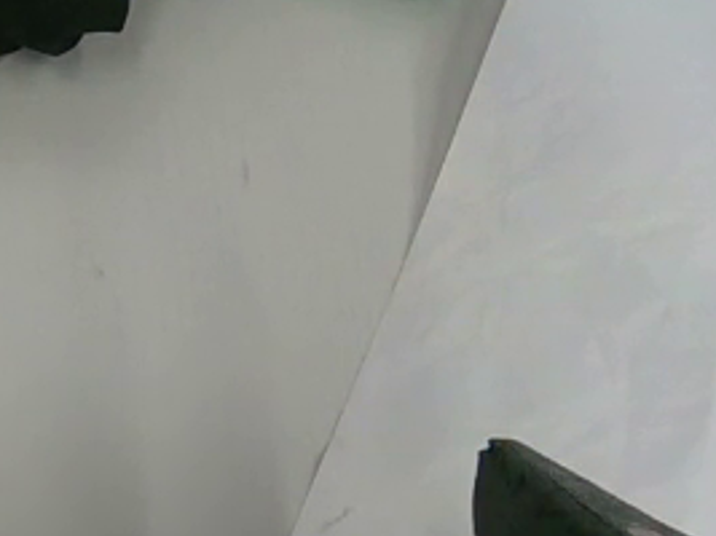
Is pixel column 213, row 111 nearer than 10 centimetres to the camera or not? no
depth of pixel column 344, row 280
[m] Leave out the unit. 0.225
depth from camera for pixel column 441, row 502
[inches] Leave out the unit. 8.1
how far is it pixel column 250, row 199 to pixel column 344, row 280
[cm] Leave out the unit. 2.5
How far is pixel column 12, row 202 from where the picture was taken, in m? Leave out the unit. 0.219
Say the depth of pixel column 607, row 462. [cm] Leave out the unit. 21.6
